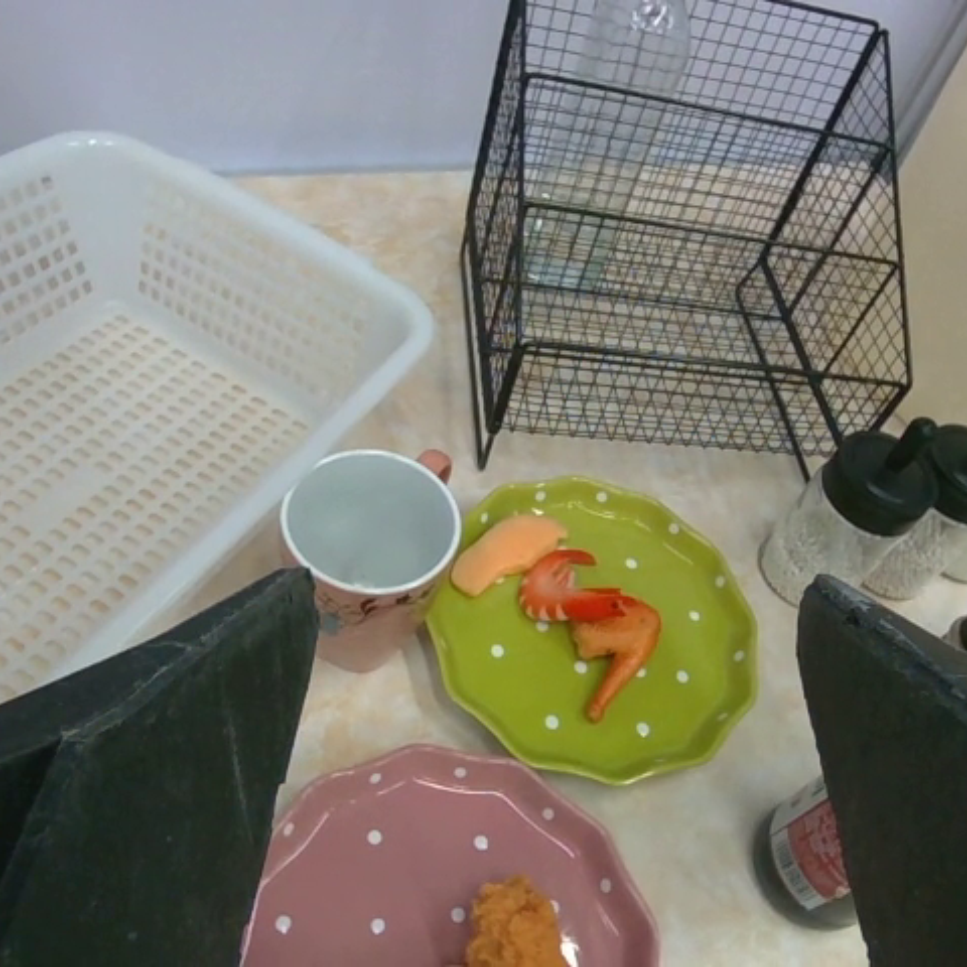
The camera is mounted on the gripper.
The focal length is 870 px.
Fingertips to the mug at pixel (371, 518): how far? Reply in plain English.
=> The mug at pixel (371, 518) lies roughly 0.313 meters from the fingertips.
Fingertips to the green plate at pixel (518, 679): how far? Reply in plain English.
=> The green plate at pixel (518, 679) lies roughly 0.335 meters from the fingertips.
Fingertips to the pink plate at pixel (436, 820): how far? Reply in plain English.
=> The pink plate at pixel (436, 820) lies roughly 0.305 meters from the fingertips.
